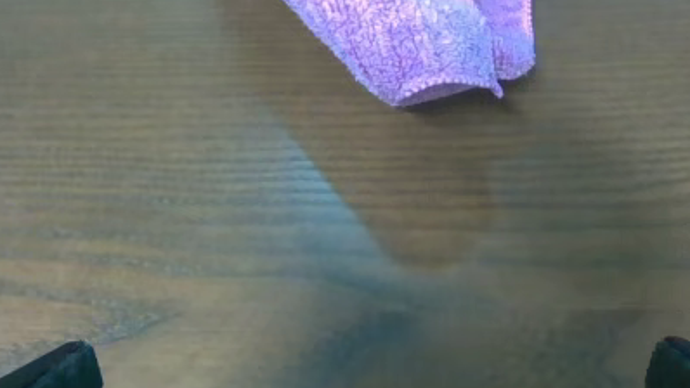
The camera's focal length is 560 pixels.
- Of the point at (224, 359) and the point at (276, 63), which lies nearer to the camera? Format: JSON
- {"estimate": "point at (224, 359)"}
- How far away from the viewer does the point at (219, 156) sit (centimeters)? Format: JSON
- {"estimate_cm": 22.2}
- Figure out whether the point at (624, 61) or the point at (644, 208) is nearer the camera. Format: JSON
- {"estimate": "point at (644, 208)"}
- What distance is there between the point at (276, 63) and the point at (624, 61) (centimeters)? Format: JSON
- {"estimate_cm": 15.3}
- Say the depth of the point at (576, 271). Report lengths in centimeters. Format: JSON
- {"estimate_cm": 19.7}
